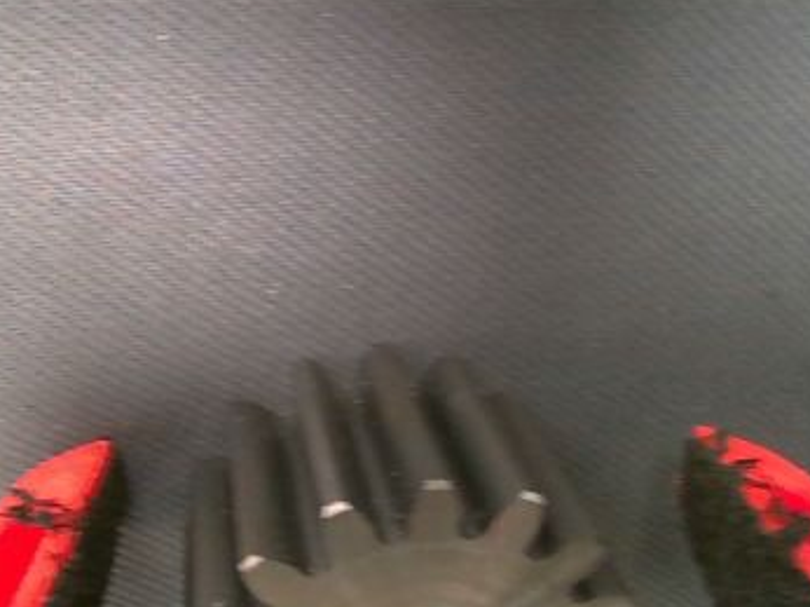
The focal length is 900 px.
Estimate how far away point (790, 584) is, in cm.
7.4
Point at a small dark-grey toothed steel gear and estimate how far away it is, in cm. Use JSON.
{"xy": [406, 603], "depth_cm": 7.7}
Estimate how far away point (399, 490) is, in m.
0.080
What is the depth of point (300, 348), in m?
0.096
